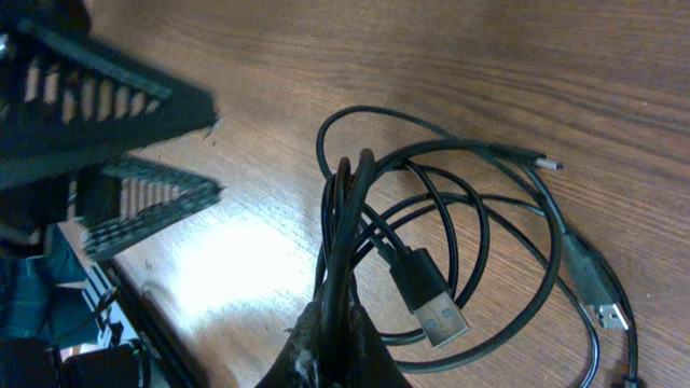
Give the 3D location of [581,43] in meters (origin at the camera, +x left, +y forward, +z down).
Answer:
(-0.132, 0.190, -0.082)

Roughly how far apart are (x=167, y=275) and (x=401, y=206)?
1.023 ft

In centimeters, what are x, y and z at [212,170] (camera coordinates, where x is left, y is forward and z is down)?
(14.0, 37.9, -2.4)

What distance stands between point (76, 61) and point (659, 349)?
269 millimetres

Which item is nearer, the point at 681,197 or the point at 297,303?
the point at 681,197

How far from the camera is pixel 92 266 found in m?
0.493

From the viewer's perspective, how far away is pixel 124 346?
0.361m

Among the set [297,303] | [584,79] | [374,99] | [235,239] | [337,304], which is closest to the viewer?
[337,304]

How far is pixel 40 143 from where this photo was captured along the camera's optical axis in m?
0.104

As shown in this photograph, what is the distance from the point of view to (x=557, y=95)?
0.194 meters

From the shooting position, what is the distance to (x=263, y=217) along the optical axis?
32.4 cm

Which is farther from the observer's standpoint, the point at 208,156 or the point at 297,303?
the point at 208,156

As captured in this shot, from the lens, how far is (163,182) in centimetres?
21.0

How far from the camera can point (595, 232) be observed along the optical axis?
0.178 m

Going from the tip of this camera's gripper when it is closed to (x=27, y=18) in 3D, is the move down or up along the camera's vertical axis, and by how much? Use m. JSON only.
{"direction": "up", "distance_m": 0.091}

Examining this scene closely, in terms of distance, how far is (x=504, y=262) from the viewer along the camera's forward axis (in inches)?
7.94

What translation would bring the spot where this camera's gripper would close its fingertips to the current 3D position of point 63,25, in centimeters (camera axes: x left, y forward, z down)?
(9.6, 2.4, -9.2)

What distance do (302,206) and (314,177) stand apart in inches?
1.06

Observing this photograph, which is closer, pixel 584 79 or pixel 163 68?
pixel 584 79

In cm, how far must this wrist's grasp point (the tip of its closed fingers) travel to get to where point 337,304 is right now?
1.9

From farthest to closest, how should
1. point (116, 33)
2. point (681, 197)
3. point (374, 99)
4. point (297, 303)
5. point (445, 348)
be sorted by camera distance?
point (116, 33)
point (297, 303)
point (374, 99)
point (445, 348)
point (681, 197)

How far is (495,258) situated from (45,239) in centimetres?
24.5

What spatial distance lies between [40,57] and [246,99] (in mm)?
246

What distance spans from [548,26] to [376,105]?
11.7 centimetres

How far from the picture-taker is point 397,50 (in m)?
0.259

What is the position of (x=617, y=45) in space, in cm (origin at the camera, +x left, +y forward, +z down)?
(-14.4, 18.1, -7.7)

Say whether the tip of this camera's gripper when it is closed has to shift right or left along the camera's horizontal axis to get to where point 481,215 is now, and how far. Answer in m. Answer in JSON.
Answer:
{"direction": "right", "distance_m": 0.082}
